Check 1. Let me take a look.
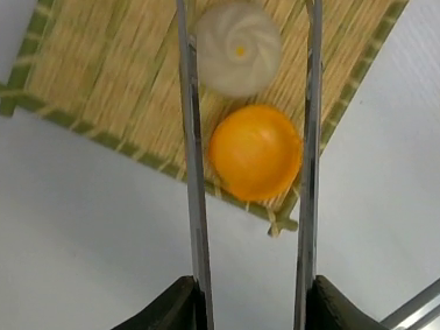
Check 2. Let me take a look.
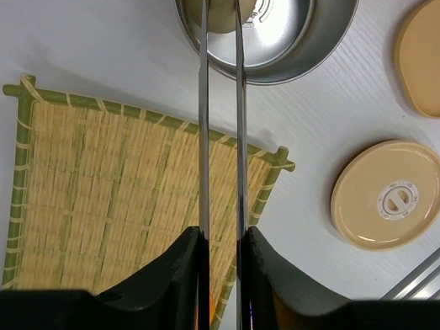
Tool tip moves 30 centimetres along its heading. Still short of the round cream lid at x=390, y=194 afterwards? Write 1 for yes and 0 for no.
0
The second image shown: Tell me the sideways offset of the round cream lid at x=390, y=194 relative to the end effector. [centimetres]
right 16.4 centimetres
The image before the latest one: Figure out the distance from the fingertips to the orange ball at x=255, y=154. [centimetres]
17.3 centimetres
